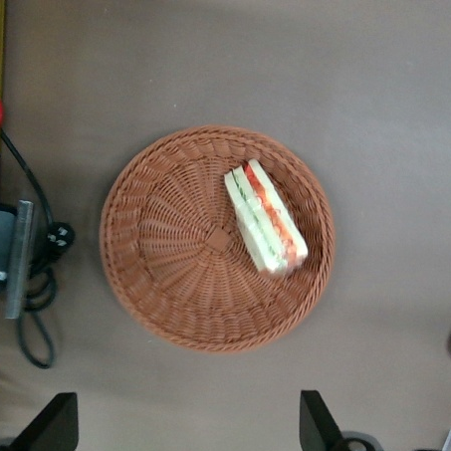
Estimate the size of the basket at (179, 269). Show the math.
True span ≈ 29.2 cm
Edge pixels: (100, 238), (334, 238)
Span in pixels = 334 − 100 = 234 px
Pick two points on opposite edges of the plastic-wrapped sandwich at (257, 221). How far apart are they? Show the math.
True span ≈ 5.6 cm
Edge pixels: (241, 231), (284, 207)
Span in pixels = √((284 − 241)² + (231 − 207)²) = 49 px
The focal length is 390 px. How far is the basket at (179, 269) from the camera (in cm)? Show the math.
Depth = focal length × true span ÷ span in pixels = 390 × 29.2 ÷ 234 = 48.7 cm
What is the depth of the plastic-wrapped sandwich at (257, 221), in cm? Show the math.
Depth = focal length × true span ÷ span in pixels = 390 × 5.6 ÷ 49 = 44.6 cm
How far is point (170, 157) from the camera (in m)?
0.479
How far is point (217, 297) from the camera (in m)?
0.541
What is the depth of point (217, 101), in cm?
49.2
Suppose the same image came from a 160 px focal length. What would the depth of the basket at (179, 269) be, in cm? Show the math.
Depth = focal length × true span ÷ span in pixels = 160 × 29.2 ÷ 234 = 20.0 cm
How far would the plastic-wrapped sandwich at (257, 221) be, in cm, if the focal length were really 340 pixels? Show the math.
Depth = focal length × true span ÷ span in pixels = 340 × 5.6 ÷ 49 = 38.9 cm
